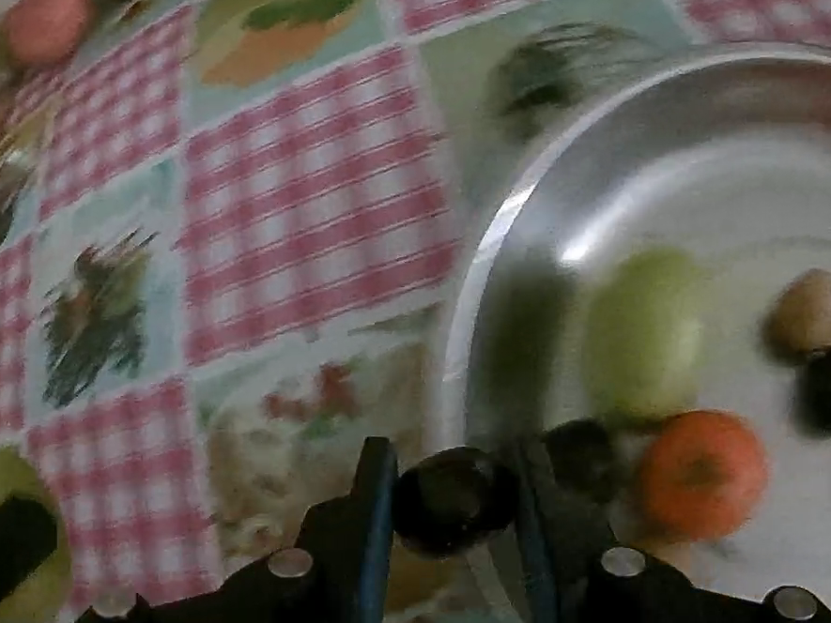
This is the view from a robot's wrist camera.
Q: To push the green pear-shaped fruit at [643, 334] closer to the small dark round fruit at [451, 500], which way in the camera image should the gripper shove it, left or right?
A: left
Q: If the image were displayed upside down on a monitor, which of the green pear-shaped fruit at [643, 334] or the small dark round fruit at [451, 500] would a viewer see further down the screen?
A: the green pear-shaped fruit
Q: Tap the green pear-shaped fruit at [643, 334] on its right side, camera view. Does the green pear-shaped fruit at [643, 334] end up closer or farther, relative to the small dark round fruit at [451, 500]?
A: closer
